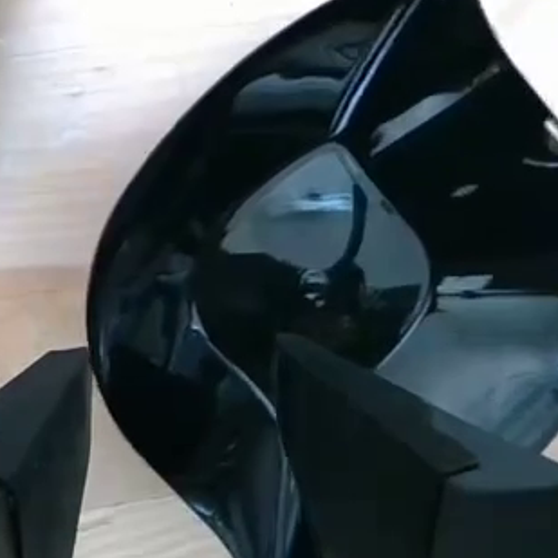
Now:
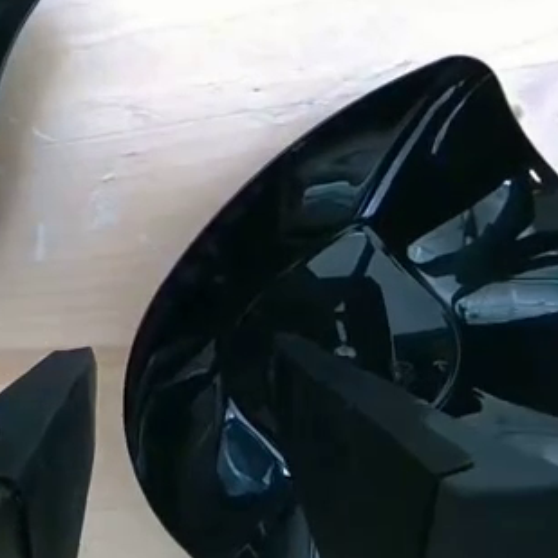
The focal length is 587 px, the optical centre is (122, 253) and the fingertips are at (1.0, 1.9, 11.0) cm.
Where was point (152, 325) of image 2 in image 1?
[112, 241]
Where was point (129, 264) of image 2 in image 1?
[94, 181]
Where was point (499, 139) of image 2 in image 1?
[476, 55]
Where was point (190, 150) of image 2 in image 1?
[159, 65]
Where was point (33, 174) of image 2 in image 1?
out of view
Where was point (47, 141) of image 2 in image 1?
[12, 54]
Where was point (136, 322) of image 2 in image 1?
[96, 241]
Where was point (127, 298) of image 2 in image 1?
[90, 217]
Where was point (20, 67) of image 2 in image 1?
out of view
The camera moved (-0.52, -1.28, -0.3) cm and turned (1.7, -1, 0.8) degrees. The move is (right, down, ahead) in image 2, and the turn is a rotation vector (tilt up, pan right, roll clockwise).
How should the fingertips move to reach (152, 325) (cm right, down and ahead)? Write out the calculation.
Same point in image 1: (112, 241)
Lens distortion: small
Corrected for the turn = (112, 241) rotated by (-1.7, 1, -0.8) degrees = (122, 258)
Parallax in y = 258 - 325 = -67 px
Pixels from centre = 258 - 253 = 5 px
Depth = (focal length * move down - pixels from centre * move ahead) / parallax = (587 * (-1.28) - 5 * (-0.3)) / (-67) = (-751.36 - (-1.5)) / (-67) = -749.86 / (-67) = 11.2 cm
Right of the camera = (x - centre x) * depth / focal length = (152 - 122) * 11.2 / 587 = 0.6 cm
Down from the camera = (y - centre y) * depth / focal length = (325 - 253) * 11.2 / 587 = 1.4 cm
From the fingertips = (right, down, depth) - fingertips = (0.6, 1.4, 11.2) - (1.0, 1.9, 11.0) = (-0.4, -0.5, 0.2) cm
Would closing now pinch that exact spot? yes
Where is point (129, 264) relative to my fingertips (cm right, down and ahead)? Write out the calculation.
Same point in image 1: (94, 181)
Lens distortion: small
Corrected for the turn = (94, 181) rotated by (-1.7, 1, -0.8) degrees = (103, 199)
Parallax in y = 199 - 264 = -65 px
Pixels from centre = 199 - 253 = -54 px
Depth = (focal length * move down - pixels from centre * move ahead) / parallax = (587 * (-1.28) - (-54) * (-0.3)) / (-65) = (-751.36 - 16.2) / (-65) = -767.56 / (-65) = 11.8 cm
Right of the camera = (x - centre x) * depth / focal length = (129 - 122) * 11.8 / 587 = 0.1 cm
Down from the camera = (y - centre y) * depth / focal length = (264 - 253) * 11.8 / 587 = 0.2 cm
From the fingertips = (right, down, depth) - fingertips = (0.1, 0.2, 11.8) - (1.0, 1.9, 11.0) = (-0.9, -1.7, 0.8) cm
Would closing now pinch that exact spot? maybe
